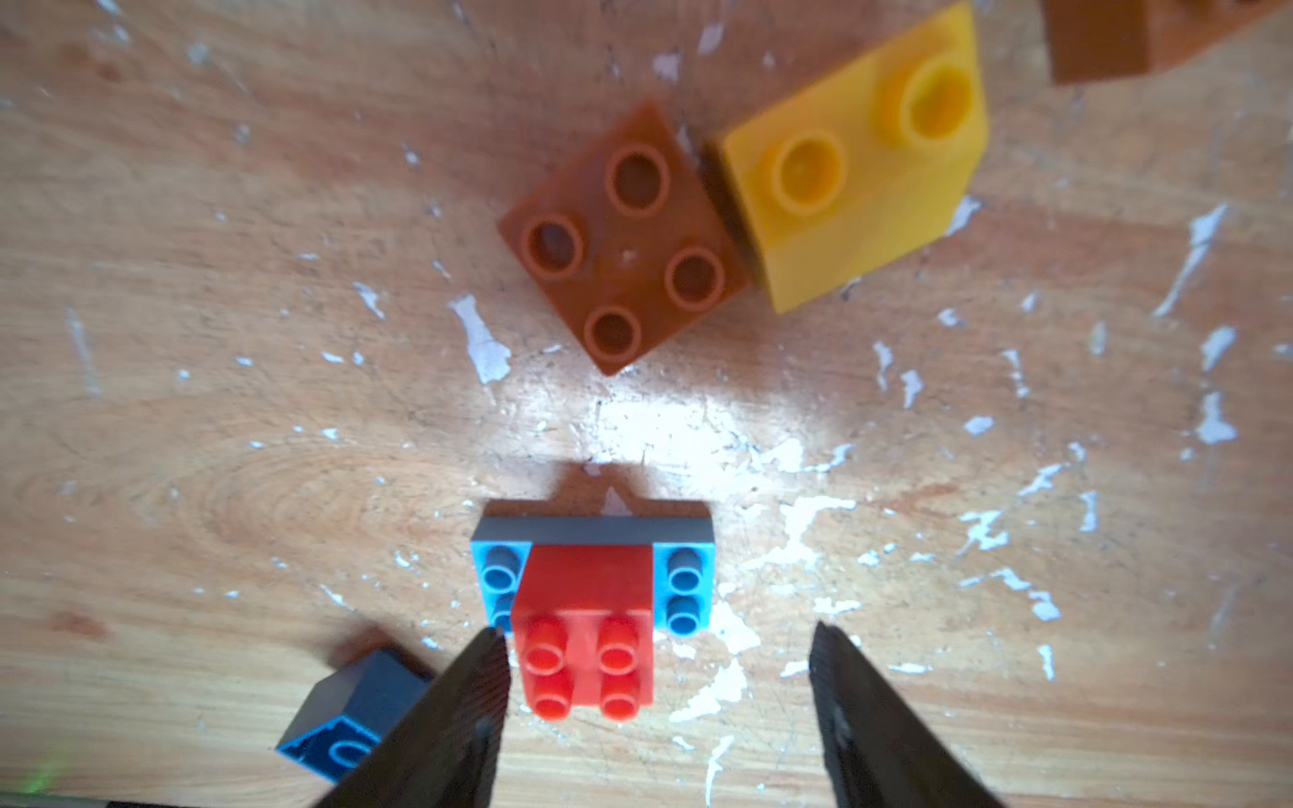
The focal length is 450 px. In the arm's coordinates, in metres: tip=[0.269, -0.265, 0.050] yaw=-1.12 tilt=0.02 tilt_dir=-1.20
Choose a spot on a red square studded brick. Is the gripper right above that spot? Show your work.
Red square studded brick: pixel (584, 630)
Where the gripper would land: (651, 593)
Error right in the image ≈ -0.016 m
Error up in the image ≈ -0.005 m
Image right, in the arm's axes = (cos(yaw), sin(yaw)) = (cos(-1.12), sin(-1.12)) = (0.436, -0.900)
Image up, in the arm's axes = (-sin(yaw), cos(yaw)) = (0.900, 0.436)
Move = error right × image right + error up × image up = -0.016 × (0.436, -0.900) + (-0.005) × (0.900, 0.436) = (-0.011, 0.012) m
Target = tip + move = (0.269, -0.265) + (-0.011, 0.012) = (0.258, -0.253) m
Length of the move = √((-0.011)² + 0.012²) = 0.016 m
Lined up (within 0.02 m)? 0.016 < 0.02, so yes
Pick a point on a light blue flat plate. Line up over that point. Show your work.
Light blue flat plate: pixel (681, 588)
Where the gripper would land: (651, 593)
Error right in the image ≈ 0.008 m
Error up in the image ≈ -0.007 m
Image right, in the arm's axes = (cos(yaw), sin(yaw)) = (cos(-1.12), sin(-1.12)) = (0.436, -0.900)
Image up, in the arm's axes = (-sin(yaw), cos(yaw)) = (0.900, 0.436)
Move = error right × image right + error up × image up = 0.008 × (0.436, -0.900) + (-0.007) × (0.900, 0.436) = (-0.003, -0.010) m
Target = tip + move = (0.269, -0.265) + (-0.003, -0.010) = (0.266, -0.275) m
Length of the move = √((-0.003)² + (-0.010)²) = 0.010 m
Already lined up (within 0.02 m)? 0.010 < 0.02, so yes
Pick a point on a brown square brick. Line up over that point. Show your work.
Brown square brick: pixel (623, 246)
Where the gripper would land: (651, 593)
Error right in the image ≈ -0.004 m
Error up in the image ≈ 0.075 m
Image right, in the arm's axes = (cos(yaw), sin(yaw)) = (cos(-1.12), sin(-1.12)) = (0.436, -0.900)
Image up, in the arm's axes = (-sin(yaw), cos(yaw)) = (0.900, 0.436)
Move = error right × image right + error up × image up = -0.004 × (0.436, -0.900) + 0.075 × (0.900, 0.436) = (0.066, 0.036) m
Target = tip + move = (0.269, -0.265) + (0.066, 0.036) = (0.335, -0.229) m
Length of the move = √(0.066² + 0.036²) = 0.075 m
Already lined up (within 0.02 m)? 0.075 ≥ 0.02, so no
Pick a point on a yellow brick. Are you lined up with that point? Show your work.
Yellow brick: pixel (860, 182)
Where the gripper would land: (651, 593)
Error right in the image ≈ 0.029 m
Error up in the image ≈ 0.084 m
Image right, in the arm's axes = (cos(yaw), sin(yaw)) = (cos(-1.12), sin(-1.12)) = (0.436, -0.900)
Image up, in the arm's axes = (-sin(yaw), cos(yaw)) = (0.900, 0.436)
Move = error right × image right + error up × image up = 0.029 × (0.436, -0.900) + 0.084 × (0.900, 0.436) = (0.088, 0.011) m
Target = tip + move = (0.269, -0.265) + (0.088, 0.011) = (0.357, -0.254) m
Length of the move = √(0.088² + 0.011²) = 0.089 m
Lined up (within 0.02 m)? 0.089 ≥ 0.02, so no
